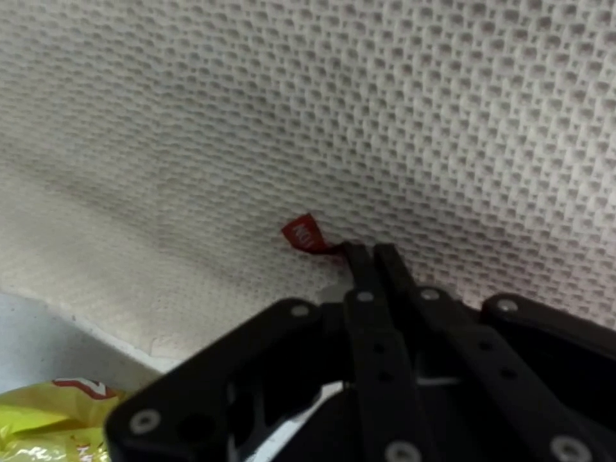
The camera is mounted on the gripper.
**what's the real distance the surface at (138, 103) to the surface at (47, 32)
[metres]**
0.040m

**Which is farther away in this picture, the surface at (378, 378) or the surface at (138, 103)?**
the surface at (138, 103)

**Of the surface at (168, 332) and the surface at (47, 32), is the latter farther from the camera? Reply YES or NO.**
NO

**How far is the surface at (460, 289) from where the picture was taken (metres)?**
0.176m

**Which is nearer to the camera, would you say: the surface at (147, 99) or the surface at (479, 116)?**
the surface at (479, 116)

